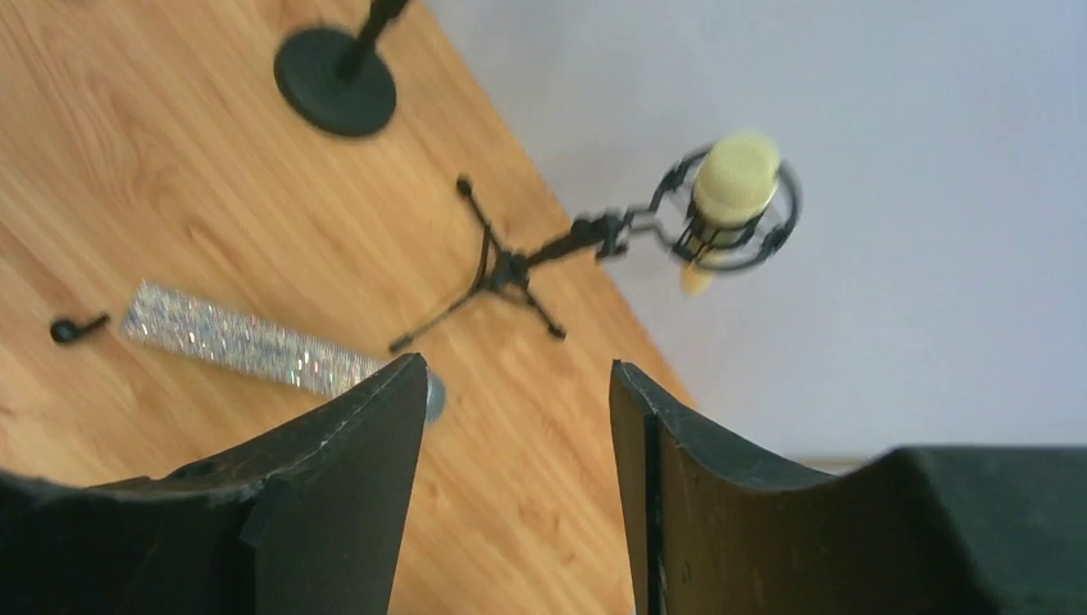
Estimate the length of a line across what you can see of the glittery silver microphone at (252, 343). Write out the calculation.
True size ≈ 3.8 cm
Edge pixels: (244, 371), (261, 319)
Size in the image = √((261 - 244)² + (371 - 319)²) = 55 px
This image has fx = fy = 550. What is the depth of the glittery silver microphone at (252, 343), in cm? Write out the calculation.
Depth = focal length · true size / size in the image = 550 · 3.8 / 55 = 38.0 cm
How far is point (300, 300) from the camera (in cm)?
44.5
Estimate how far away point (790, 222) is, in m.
0.382
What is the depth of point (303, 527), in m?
0.070
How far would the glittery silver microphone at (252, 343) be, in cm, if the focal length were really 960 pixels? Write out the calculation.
Depth = focal length · true size / size in the image = 960 · 3.8 / 55 = 66.3 cm
